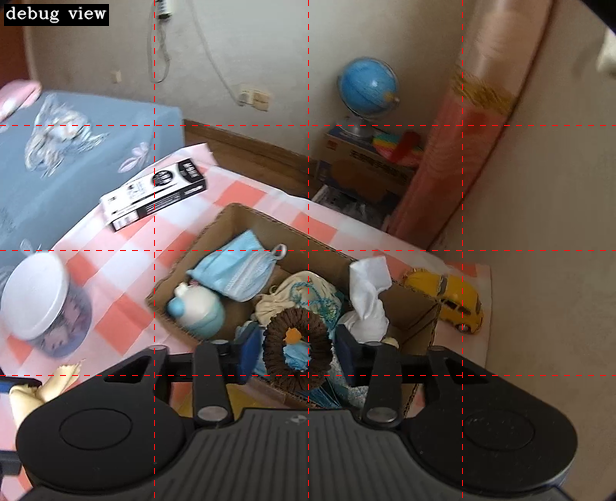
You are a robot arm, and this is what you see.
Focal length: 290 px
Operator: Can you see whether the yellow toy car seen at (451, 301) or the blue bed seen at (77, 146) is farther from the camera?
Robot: blue bed
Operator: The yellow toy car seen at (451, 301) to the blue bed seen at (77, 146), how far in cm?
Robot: 89.3
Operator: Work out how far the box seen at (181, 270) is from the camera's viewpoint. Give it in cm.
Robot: 23.7
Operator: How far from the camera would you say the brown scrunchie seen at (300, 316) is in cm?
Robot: 13.7
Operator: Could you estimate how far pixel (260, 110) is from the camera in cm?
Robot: 117.3
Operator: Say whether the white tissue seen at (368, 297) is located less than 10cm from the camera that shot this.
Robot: no
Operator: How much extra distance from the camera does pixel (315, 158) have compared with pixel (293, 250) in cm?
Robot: 95.8
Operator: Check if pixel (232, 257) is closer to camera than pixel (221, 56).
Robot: yes
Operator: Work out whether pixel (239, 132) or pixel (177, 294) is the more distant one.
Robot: pixel (239, 132)
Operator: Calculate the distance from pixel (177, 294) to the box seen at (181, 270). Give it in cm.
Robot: 2.2
